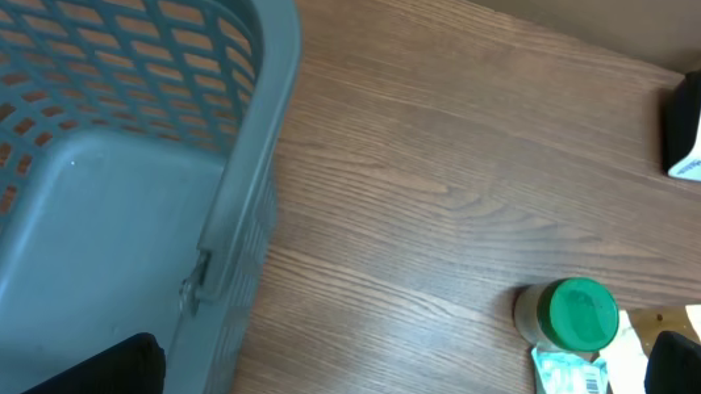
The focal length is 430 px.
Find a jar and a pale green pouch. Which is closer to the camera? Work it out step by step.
Jar: pixel (566, 309), depth ≈ 37.6 cm
Pale green pouch: pixel (571, 378), depth ≈ 42.0 cm
Compare the depths: 37.6 < 42.0
Closer: jar
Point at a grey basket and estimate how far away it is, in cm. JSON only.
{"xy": [133, 62], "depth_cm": 29.5}
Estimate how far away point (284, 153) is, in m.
0.474
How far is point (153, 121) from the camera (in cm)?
39.2
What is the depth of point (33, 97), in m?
0.369
